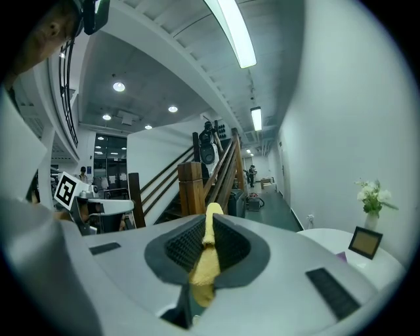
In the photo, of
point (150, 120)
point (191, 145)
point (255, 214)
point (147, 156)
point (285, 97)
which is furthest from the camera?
point (150, 120)

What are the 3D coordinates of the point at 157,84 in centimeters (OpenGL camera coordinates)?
(-202.1, 313.4, -291.0)

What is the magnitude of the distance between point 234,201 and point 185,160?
70.74 inches

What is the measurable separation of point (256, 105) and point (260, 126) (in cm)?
63.6

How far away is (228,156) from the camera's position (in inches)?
75.76

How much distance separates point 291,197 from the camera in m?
1.954

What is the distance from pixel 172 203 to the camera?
2.109 m

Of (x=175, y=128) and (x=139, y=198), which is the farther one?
(x=175, y=128)

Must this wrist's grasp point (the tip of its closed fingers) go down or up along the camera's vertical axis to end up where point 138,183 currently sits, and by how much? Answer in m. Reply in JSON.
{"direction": "down", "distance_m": 0.258}

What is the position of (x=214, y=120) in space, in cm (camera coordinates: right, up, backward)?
(27.2, 266.6, -545.6)

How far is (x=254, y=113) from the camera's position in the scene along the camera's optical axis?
1.726 meters

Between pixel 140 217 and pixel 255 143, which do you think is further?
pixel 255 143

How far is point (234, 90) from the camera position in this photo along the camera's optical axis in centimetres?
152.6

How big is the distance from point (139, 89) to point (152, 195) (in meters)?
4.153

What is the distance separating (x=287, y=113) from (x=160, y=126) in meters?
2.799

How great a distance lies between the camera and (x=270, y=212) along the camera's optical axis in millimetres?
2175

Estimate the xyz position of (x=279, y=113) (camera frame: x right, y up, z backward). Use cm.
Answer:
(172.2, 129.4, -198.2)

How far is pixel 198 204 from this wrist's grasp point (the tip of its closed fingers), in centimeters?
74.0

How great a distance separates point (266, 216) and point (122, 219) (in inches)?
125.11

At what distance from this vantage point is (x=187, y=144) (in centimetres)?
304.1

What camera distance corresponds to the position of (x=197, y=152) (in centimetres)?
332.4

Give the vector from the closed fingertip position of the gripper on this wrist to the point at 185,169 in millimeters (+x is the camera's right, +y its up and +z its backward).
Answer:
(-190, 24, -684)

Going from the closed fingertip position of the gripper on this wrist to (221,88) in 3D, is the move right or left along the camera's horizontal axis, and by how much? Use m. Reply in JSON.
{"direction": "right", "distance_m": 0.206}

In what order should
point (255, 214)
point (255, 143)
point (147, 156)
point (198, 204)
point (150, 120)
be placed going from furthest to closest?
point (150, 120) → point (255, 143) → point (255, 214) → point (147, 156) → point (198, 204)

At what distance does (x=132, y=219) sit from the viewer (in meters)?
1.515

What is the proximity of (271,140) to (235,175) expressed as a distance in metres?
2.429

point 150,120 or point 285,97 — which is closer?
point 285,97
